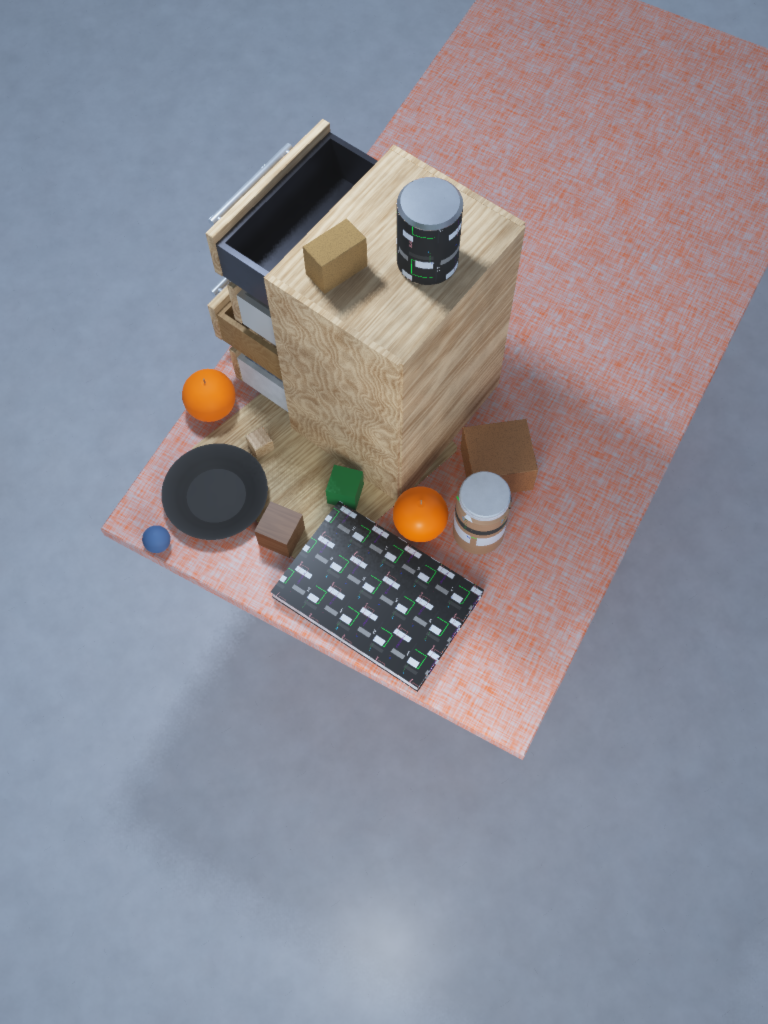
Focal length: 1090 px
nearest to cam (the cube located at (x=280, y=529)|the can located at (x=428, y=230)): the can
